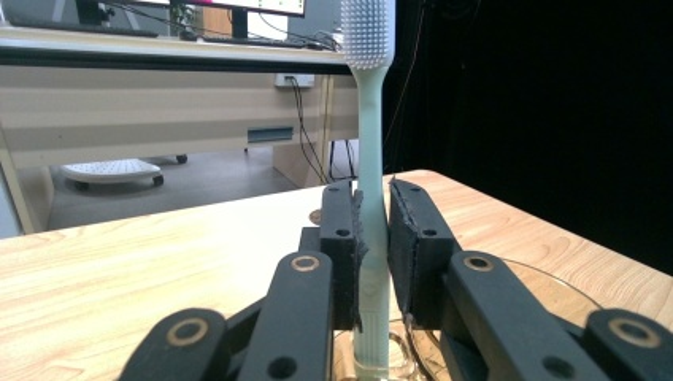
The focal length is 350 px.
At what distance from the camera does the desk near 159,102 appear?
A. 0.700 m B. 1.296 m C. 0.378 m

B

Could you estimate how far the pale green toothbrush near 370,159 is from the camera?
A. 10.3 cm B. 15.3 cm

A

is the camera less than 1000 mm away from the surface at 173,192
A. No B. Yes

A

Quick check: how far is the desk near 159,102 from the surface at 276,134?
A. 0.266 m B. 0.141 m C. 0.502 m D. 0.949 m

C

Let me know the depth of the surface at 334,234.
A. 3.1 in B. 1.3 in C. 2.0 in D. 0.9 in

A

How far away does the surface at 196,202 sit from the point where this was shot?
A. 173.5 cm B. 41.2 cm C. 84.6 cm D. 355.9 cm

A

